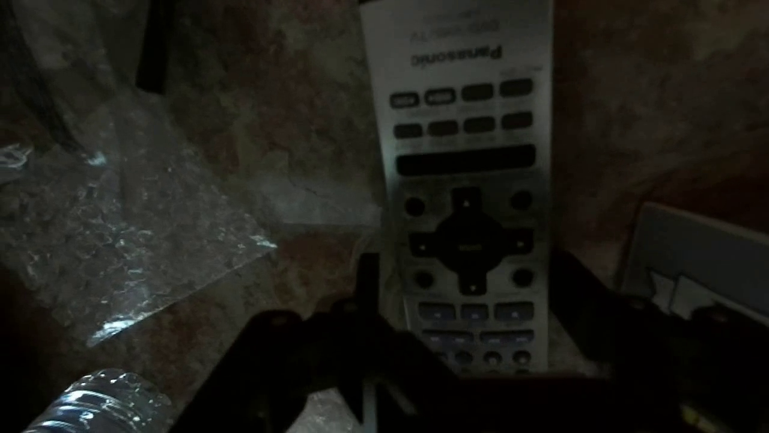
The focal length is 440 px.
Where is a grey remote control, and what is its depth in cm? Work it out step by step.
Position in the image: (465, 141)
Opposite edges: (385, 187), (550, 187)
Size in pixels = 550 - 385 = 165 px
Actual size: about 5.1 cm
Depth = focal length * actual size / size in pixels = 440 * 5.1 / 165 = 13.6 cm
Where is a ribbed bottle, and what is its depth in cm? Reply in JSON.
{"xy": [114, 399], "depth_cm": 23.4}
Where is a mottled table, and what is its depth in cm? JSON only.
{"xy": [301, 77], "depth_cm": 16.3}
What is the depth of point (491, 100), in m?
0.127
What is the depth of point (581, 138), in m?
0.153
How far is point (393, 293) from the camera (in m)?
0.183
